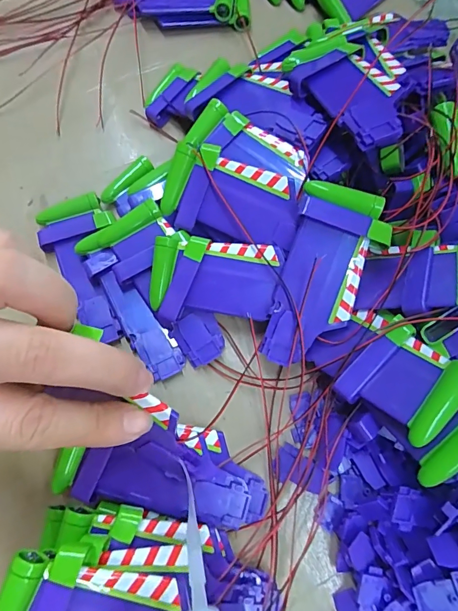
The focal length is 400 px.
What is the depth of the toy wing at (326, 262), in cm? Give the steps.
Endpoints: (337, 184), (288, 366)
Physical span: about 9.2 cm
Span in pixels = sqrt((337 - 288)^2 + (366 - 184)^2) = 188 px
Distance = focal length * physical span / span in pixels = 400 * 9.2 / 188 = 19.6 cm
